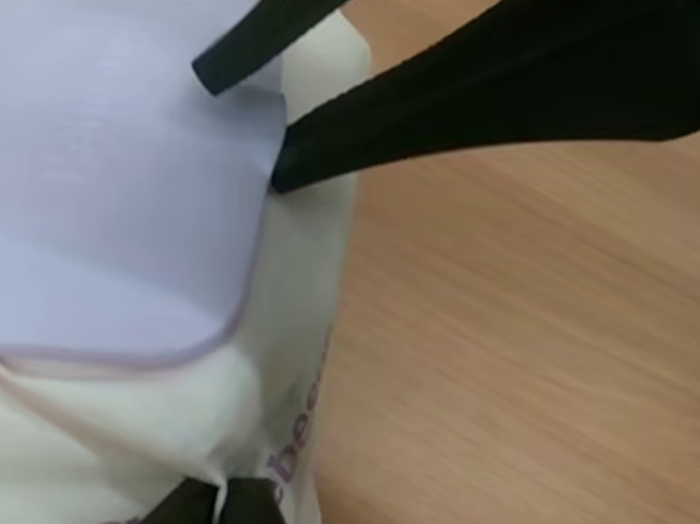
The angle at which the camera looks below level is 47°.
